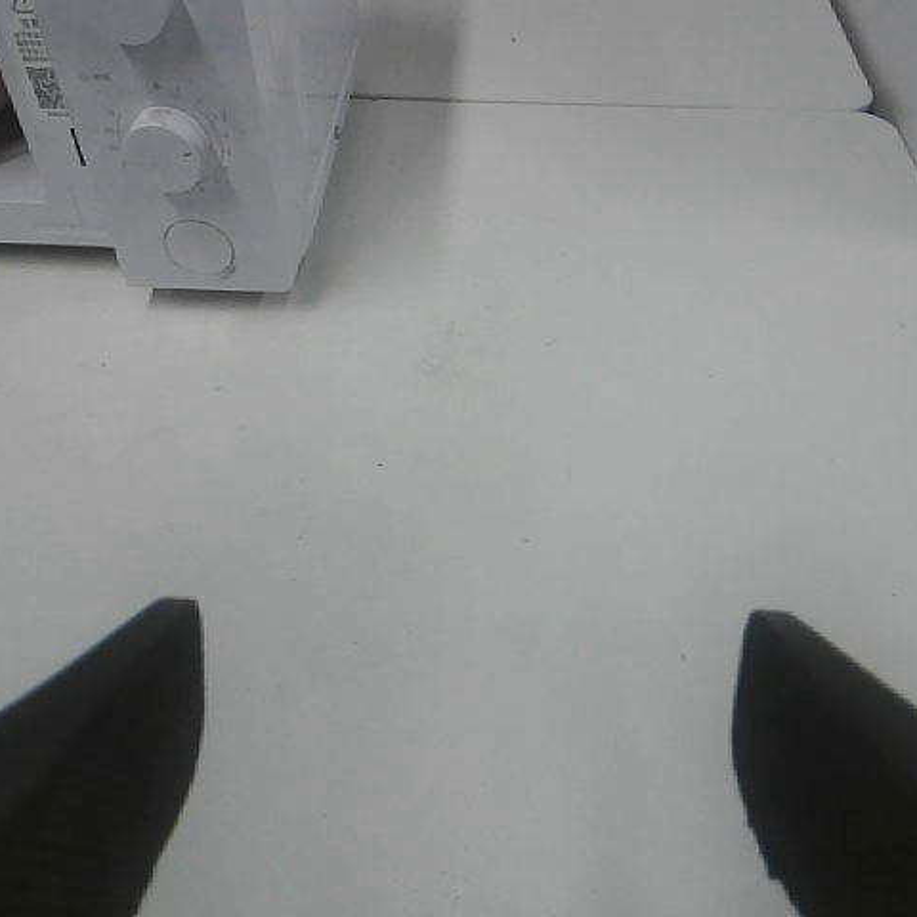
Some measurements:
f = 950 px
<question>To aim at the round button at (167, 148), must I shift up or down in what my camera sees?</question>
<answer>up</answer>
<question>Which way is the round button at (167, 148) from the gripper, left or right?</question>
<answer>left</answer>
